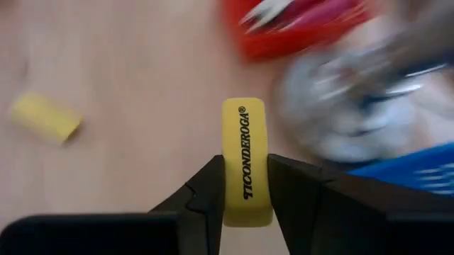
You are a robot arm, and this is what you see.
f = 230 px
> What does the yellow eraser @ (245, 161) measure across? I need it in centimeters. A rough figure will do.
2 cm
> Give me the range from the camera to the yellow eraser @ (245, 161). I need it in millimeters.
99 mm
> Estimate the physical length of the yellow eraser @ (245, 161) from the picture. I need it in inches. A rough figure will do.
2 in
